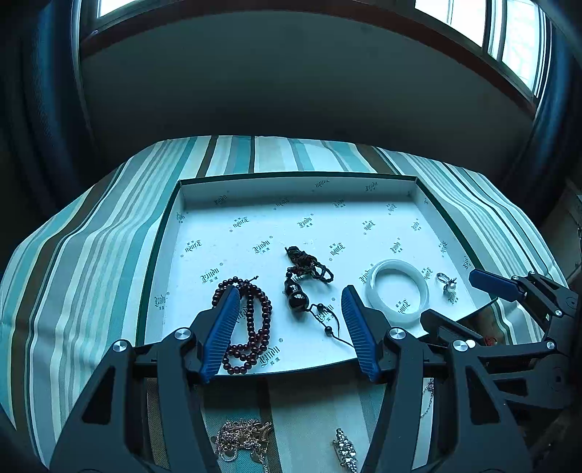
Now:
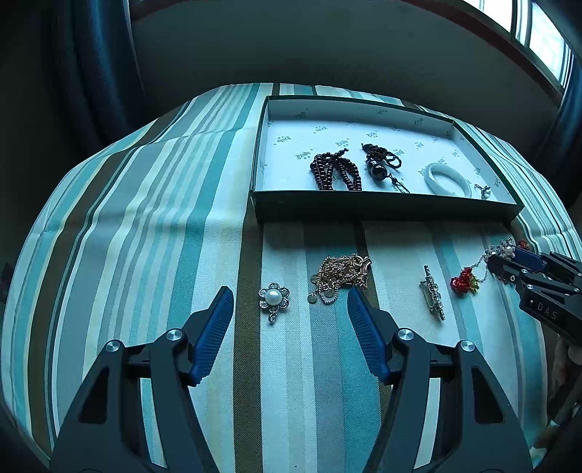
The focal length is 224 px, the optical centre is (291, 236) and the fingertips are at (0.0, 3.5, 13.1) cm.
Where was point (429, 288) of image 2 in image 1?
[338, 451]
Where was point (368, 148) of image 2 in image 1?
[293, 255]
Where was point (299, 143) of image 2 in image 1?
[210, 252]
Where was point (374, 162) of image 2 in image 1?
[294, 288]
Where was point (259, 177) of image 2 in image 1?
[155, 318]
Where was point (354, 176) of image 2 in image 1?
[261, 318]
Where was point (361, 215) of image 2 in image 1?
[267, 374]
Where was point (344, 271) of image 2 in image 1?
[241, 439]
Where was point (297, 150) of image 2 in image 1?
[204, 266]
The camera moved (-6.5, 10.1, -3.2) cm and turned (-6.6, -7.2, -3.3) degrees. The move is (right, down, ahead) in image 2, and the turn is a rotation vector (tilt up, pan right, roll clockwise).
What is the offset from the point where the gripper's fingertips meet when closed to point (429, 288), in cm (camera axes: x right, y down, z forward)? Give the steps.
In image 1: (338, 451)
Lens distortion: too large to triangulate
Depth by eye ~ 14.2 cm
Right of the camera ~ 10.4 cm
Down from the camera ~ 3.9 cm
From the fingertips = (right, down, depth) - fingertips = (10.4, 3.9, 14.2) - (0.0, 3.5, 13.1) = (10.4, 0.4, 1.1) cm
Between the fingers? no
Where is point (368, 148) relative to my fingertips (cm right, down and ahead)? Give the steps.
In image 1: (293, 255)
Lens distortion: too large to triangulate
Depth by eye ~ 24.5 cm
Right of the camera ~ 9.4 cm
Down from the camera ~ -10.6 cm
From the fingertips = (right, down, depth) - fingertips = (9.4, -10.6, 24.5) - (0.0, 3.5, 13.1) = (9.4, -14.1, 11.4) cm
Between the fingers? no
